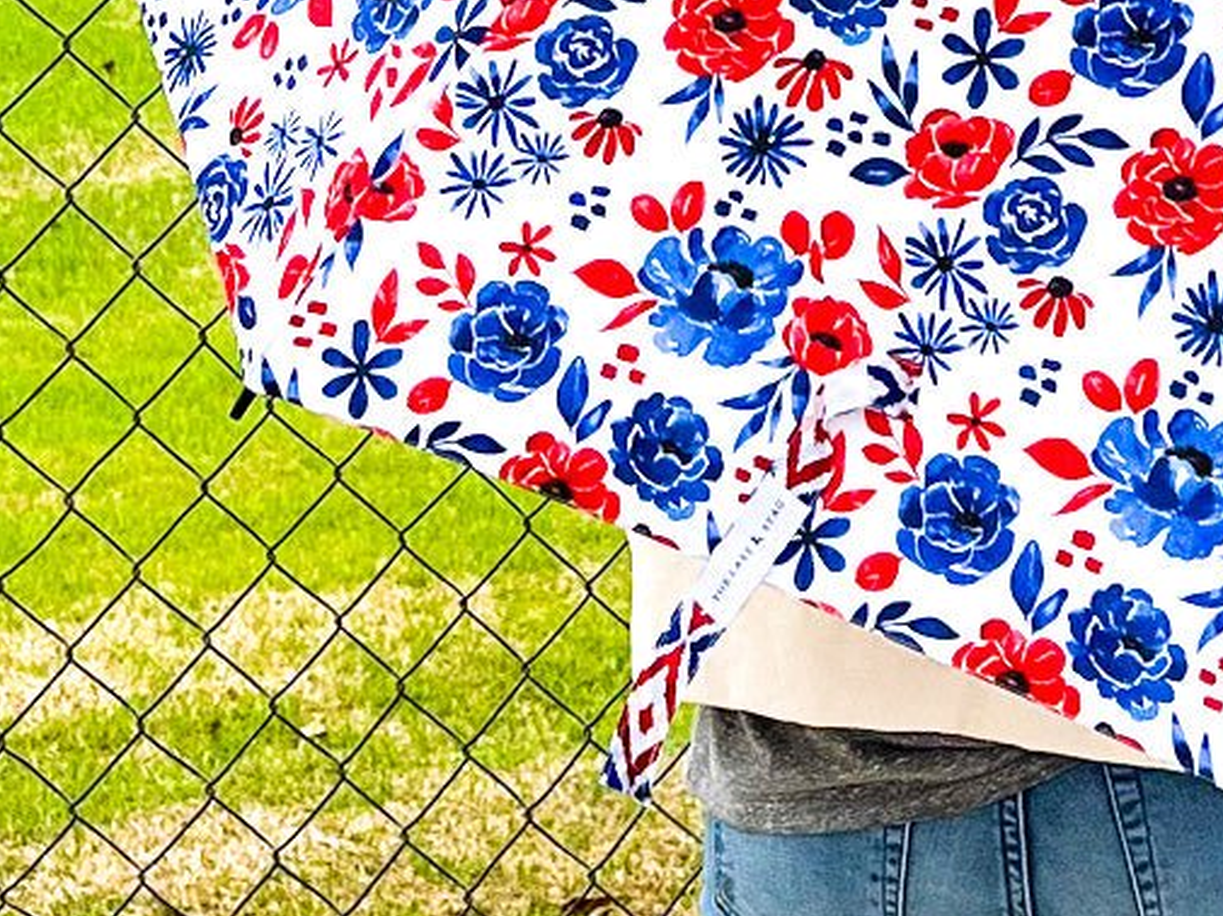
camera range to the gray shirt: 2.43 meters
